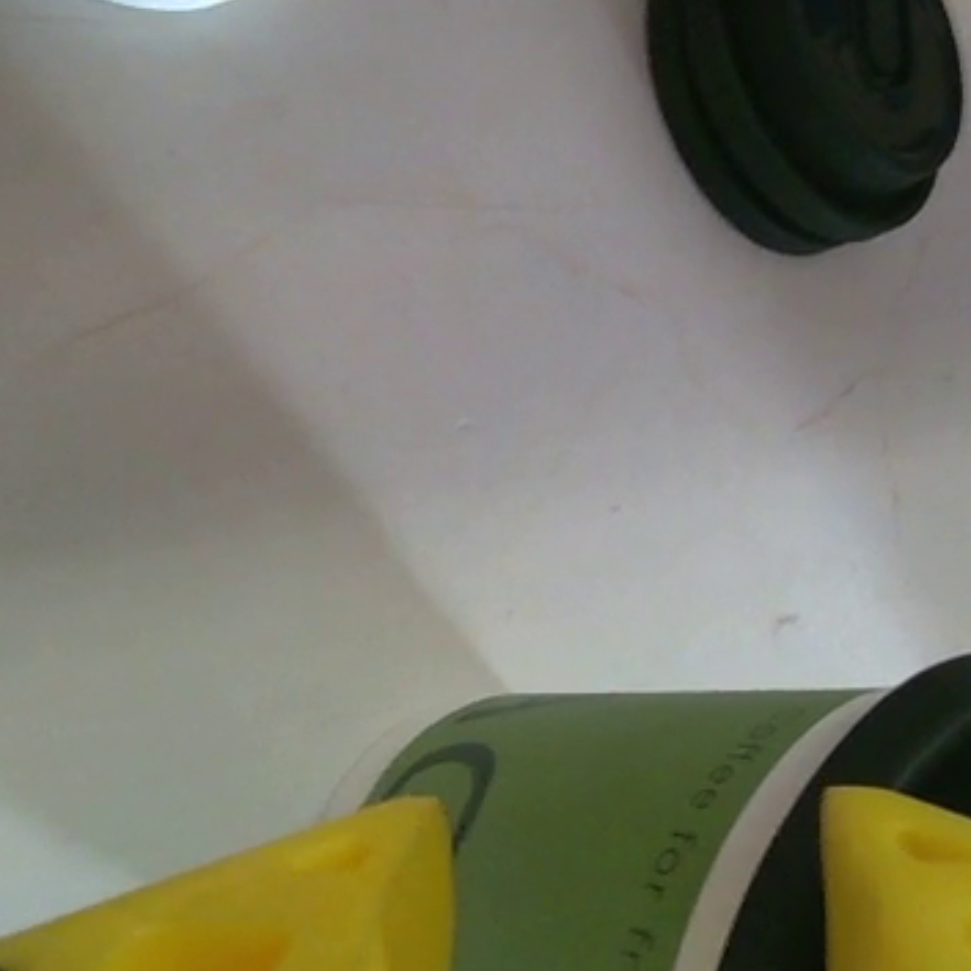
Splitting the picture with one vertical line so the loose black lid at 807,53 and the green coffee cup at 595,920 land on different sides, which side gets the green coffee cup at 595,920: left or right? Answer: left
If a second camera were placed far out along the first camera's view direction, facing back at it, which object would it see as closer, the green coffee cup at 595,920 or the loose black lid at 807,53? Answer: the loose black lid
Knock the loose black lid at 807,53 into the green coffee cup at 595,920: which way does the green coffee cup at 595,920 go on camera, left or right? Answer: left
Suppose a depth-based mist overlay is applied to the picture. Which of the loose black lid at 807,53 or the green coffee cup at 595,920 would be hidden more by the mist? Answer: the loose black lid
For a loop over y counting down from height-1 in top-left-origin pixel coordinates, which is reached first, the green coffee cup at 595,920 or the loose black lid at 807,53? Answer: the green coffee cup
